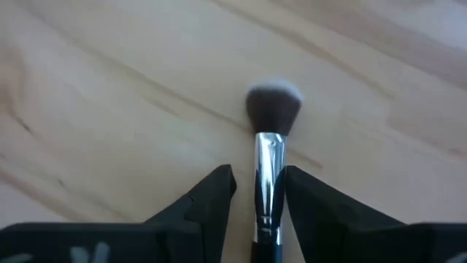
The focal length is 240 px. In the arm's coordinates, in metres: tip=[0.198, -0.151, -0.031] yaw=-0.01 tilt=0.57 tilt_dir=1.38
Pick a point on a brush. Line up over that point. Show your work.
Brush: at (271, 139)
Where the gripper would land: (256, 173)
Offset right in the image ≈ 0.004 m
Offset up in the image ≈ 0.013 m
Image right, in the arm's axes = (cos(yaw), sin(yaw)) = (cos(-0.01), sin(-0.01)) = (1.000, -0.010)
Image up, in the arm's axes = (-sin(yaw), cos(yaw)) = (0.010, 1.000)
Move = offset right · image right + offset up · image up = 0.004 · (1.000, -0.010) + 0.013 · (0.010, 1.000) = (0.004, 0.013) m
New position = tip + move = (0.198, -0.151) + (0.004, 0.013) = (0.202, -0.138) m
Distance to move = √(0.004² + 0.013²) = 0.014 m
Lined up before moving (within 0.02 m)? 0.014 < 0.02, so yes
